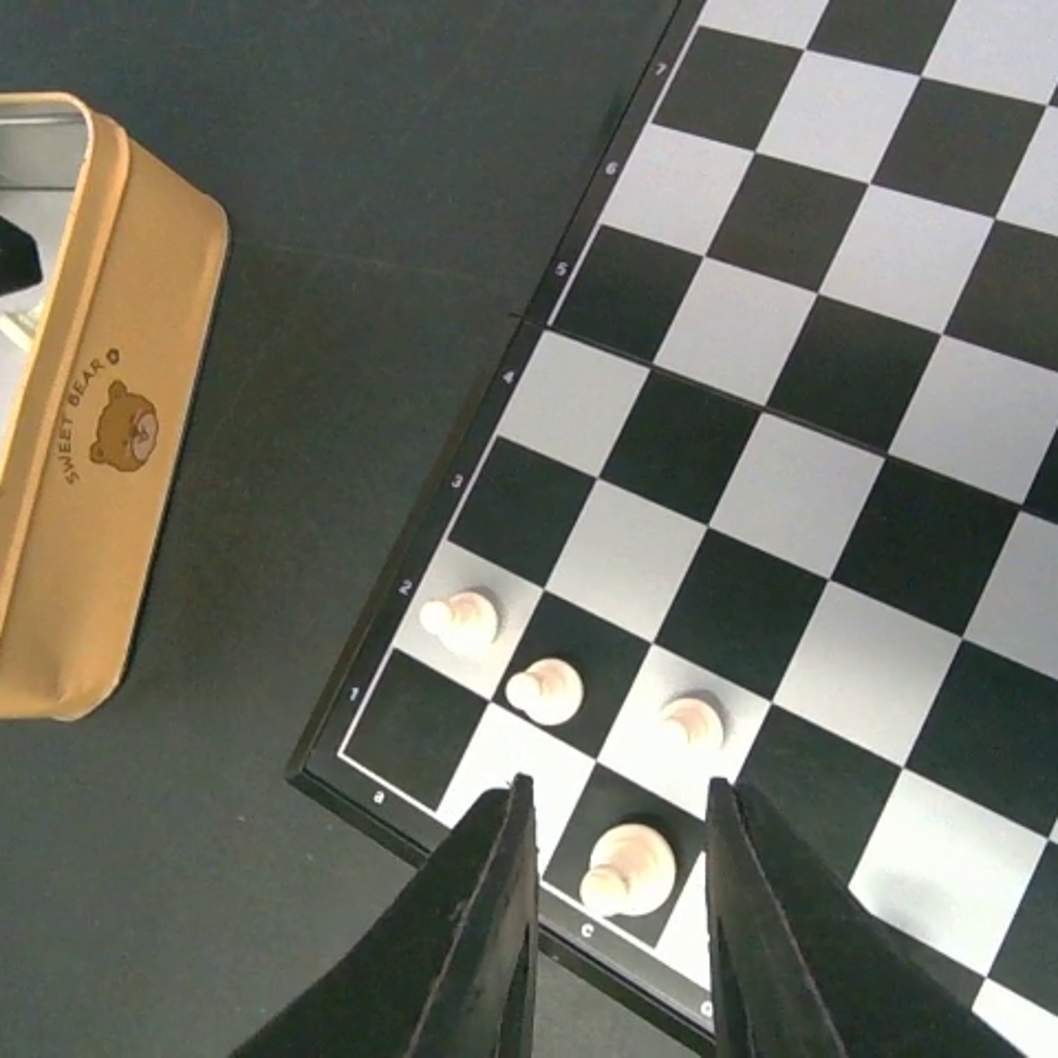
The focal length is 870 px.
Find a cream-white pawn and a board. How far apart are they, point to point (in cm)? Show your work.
Cream-white pawn: pixel (631, 880), depth ~ 19.1 cm
Board: pixel (884, 435), depth ~ 20.3 cm
Offset in the image plane ~ 11.7 cm
Depth offset = 20.3 - 19.1 = 1.2 cm
Total distance = sqrt(offset in the image plane**2 + depth offset**2) = sqrt(11.7**2 + 1.2**2) = 11.8 cm
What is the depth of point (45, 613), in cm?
24.1
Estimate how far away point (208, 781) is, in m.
0.26
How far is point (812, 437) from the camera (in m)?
0.21
